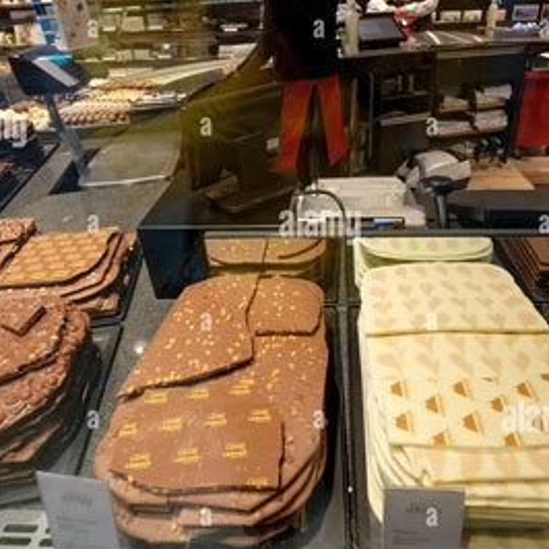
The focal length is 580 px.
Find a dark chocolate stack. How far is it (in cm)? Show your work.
Position in the image: (221, 417)
Opposite edges: (166, 543), (283, 279)
Size in pixels = sqrt((283 - 166)**2 + (543 - 279)**2) = 289 px
Real size ~ 36.4 cm
Distance = focal length * real size / size in pixels = 580 * 36.4 / 289 = 73.1 cm
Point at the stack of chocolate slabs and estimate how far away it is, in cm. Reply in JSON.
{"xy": [481, 407], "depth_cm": 70.8}
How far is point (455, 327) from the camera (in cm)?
82.2
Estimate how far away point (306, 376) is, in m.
0.801
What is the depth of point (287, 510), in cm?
65.4
